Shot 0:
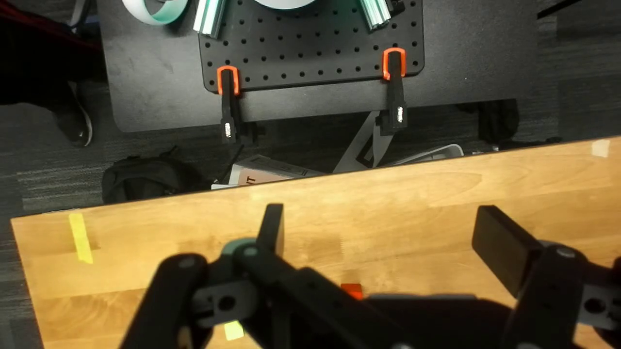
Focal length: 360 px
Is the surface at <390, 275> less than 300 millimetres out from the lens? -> no
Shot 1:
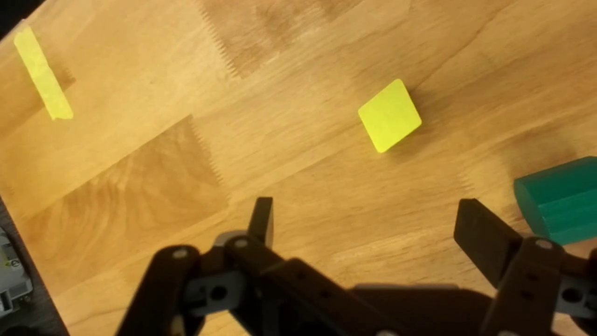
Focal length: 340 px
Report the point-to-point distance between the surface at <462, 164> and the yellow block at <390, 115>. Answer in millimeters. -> 62 millimetres
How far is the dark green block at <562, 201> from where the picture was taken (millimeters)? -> 168 millimetres
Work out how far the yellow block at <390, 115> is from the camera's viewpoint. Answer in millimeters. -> 190 millimetres
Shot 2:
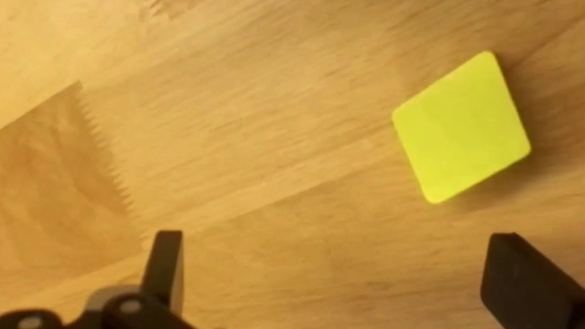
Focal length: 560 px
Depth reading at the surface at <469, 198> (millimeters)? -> 189 millimetres
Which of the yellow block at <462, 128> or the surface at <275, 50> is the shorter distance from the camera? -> the yellow block at <462, 128>
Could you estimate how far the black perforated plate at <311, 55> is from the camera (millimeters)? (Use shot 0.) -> 506 millimetres
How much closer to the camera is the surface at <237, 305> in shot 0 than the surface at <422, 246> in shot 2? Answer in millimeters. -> 82 millimetres
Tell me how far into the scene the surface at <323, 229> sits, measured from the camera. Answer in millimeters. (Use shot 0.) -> 565 millimetres
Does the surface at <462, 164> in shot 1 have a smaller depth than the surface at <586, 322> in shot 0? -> no
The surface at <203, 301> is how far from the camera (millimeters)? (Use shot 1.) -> 110 millimetres
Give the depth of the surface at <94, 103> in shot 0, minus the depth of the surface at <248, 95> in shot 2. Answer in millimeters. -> 1175 millimetres
